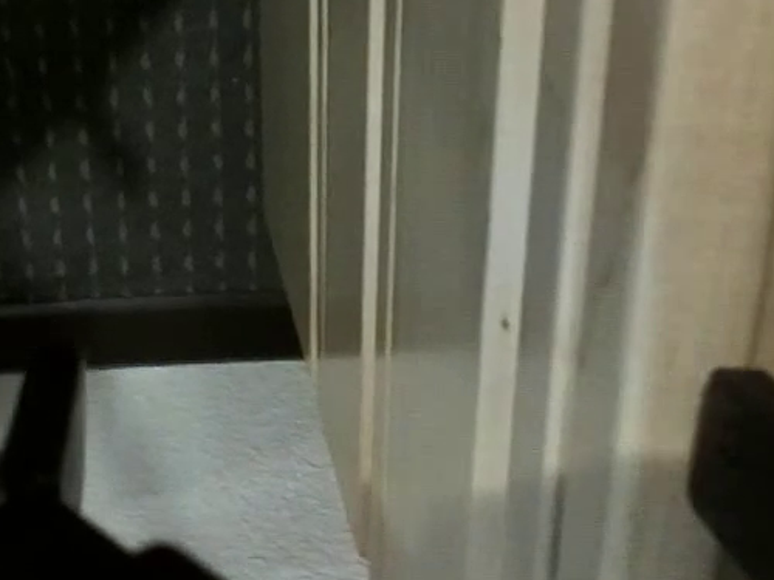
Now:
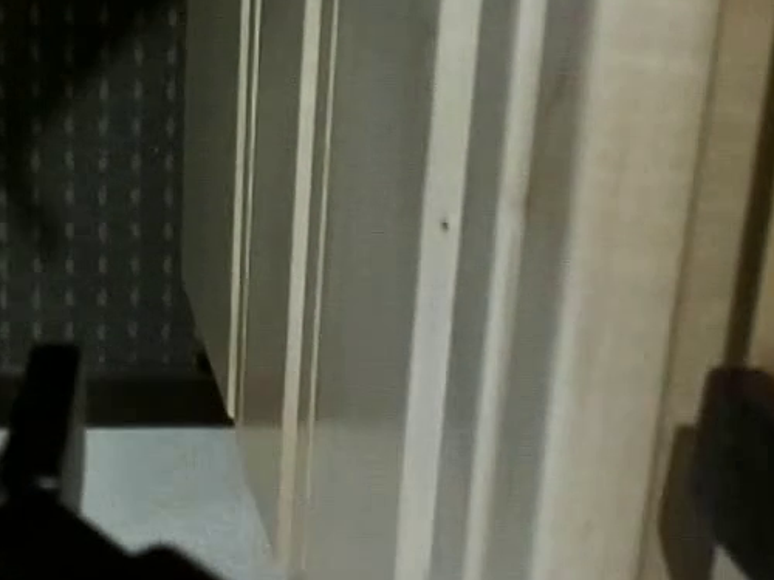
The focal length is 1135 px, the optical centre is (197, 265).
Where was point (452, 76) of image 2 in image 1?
[514, 185]
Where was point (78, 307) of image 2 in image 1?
[163, 239]
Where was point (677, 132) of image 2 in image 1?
[738, 342]
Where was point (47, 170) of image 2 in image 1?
[125, 108]
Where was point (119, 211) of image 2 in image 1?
[200, 144]
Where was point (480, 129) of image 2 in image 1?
[539, 269]
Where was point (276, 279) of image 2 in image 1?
[351, 280]
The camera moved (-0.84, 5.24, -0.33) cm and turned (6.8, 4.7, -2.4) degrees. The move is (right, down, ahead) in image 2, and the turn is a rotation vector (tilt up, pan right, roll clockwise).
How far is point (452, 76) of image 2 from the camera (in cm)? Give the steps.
Same point in image 1: (514, 185)
Lens distortion: small
With the camera's turn undone = (514, 185) rotated by (-6.8, -4.7, 2.4) degrees = (416, 331)
Shift in y = 331 − 76 = 255 px
Pixels from centre = 331 − 265 = 66 px
Depth = (focal length × move down − pixels from centre × move ahead) / shift = (1135 × 5.24 − 66 × (-0.33)) / 255 = (5947.4 − (-21.78)) / 255 = 5969.18 / 255 = 23.4 cm
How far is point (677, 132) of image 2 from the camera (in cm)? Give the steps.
Same point in image 1: (738, 342)
Lens distortion: small
With the camera's turn undone = (738, 342) rotated by (-6.8, -4.7, 2.4) degrees = (629, 494)
Shift in y = 494 − 132 = 362 px
Pixels from centre = 494 − 265 = 229 px
Depth = (focal length × move down − pixels from centre × move ahead) / shift = (1135 × 5.24 − 229 × (-0.33)) / 362 = (5947.4 − (-75.57)) / 362 = 6022.97 / 362 = 16.6 cm
